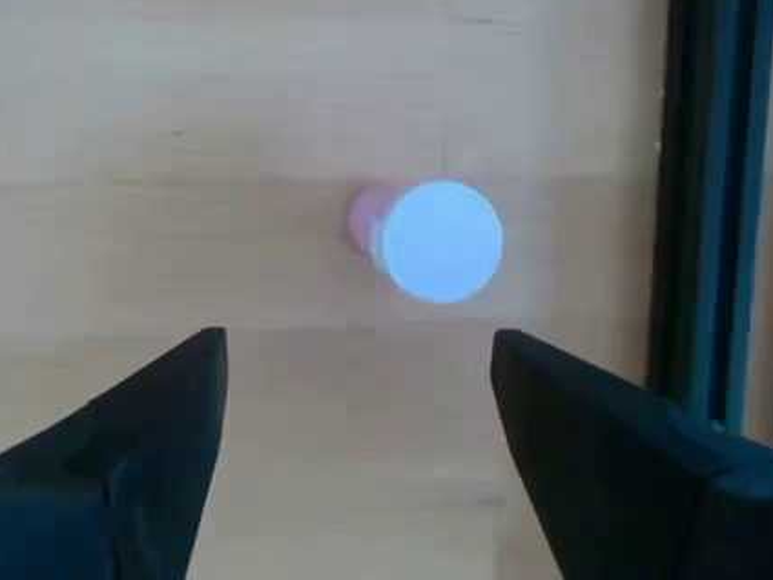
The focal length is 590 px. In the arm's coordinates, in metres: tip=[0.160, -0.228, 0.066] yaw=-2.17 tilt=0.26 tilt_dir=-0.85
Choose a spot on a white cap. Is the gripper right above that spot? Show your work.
White cap: at (440, 230)
Spot straight below the gripper: (331, 277)
Offset right in the picture ~ 0.018 m
Offset up in the picture ~ 0.020 m
Picture right, in the arm's axes = (cos(yaw), sin(yaw)) = (cos(-2.17), sin(-2.17)) = (-0.564, -0.826)
Picture up, in the arm's axes = (-sin(yaw), cos(yaw)) = (0.826, -0.564)
Move = offset right * picture right + offset up * picture up = 0.018 * (-0.564, -0.826) + 0.020 * (0.826, -0.564) = (0.006, -0.026) m
New position = tip + move = (0.160, -0.228) + (0.006, -0.026) = (0.166, -0.254) m
Length of the move = sqrt(0.006**2 + (-0.026)**2) = 0.027 m
Lined up (within 0.02 m)? 0.027 >= 0.02, so no
